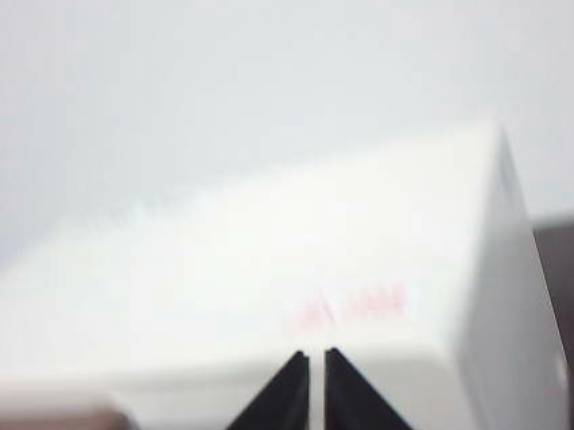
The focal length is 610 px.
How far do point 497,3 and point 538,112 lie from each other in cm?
11.5

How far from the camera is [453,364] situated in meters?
0.190

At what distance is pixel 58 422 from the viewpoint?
9.86 inches

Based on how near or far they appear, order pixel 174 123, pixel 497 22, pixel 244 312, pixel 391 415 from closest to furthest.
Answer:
1. pixel 391 415
2. pixel 244 312
3. pixel 497 22
4. pixel 174 123

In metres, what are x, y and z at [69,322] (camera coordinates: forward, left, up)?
(0.318, 0.112, -0.055)

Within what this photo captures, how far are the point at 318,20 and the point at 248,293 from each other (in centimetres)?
43.7

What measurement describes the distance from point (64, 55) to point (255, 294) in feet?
1.881

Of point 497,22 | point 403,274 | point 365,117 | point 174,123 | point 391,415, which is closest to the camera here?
point 391,415

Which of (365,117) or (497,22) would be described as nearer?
(497,22)

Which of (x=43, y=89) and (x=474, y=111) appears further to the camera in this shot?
(x=43, y=89)

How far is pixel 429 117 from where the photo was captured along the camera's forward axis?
64.1cm

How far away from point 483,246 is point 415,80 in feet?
1.386

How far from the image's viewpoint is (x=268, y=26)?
65.1 centimetres

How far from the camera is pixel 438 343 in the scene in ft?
0.623

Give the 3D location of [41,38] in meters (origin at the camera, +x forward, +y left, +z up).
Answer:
(0.732, 0.287, 0.207)

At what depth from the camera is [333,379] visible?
4.06 inches

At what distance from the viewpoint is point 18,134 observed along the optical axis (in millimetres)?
798

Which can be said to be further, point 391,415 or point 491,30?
point 491,30

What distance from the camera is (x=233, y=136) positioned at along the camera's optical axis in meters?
0.719

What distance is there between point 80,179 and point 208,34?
27.0 cm

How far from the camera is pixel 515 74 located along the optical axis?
0.596 metres

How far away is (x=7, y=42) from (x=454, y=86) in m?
0.526

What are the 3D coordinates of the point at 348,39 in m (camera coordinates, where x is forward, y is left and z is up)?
(0.633, -0.064, 0.183)
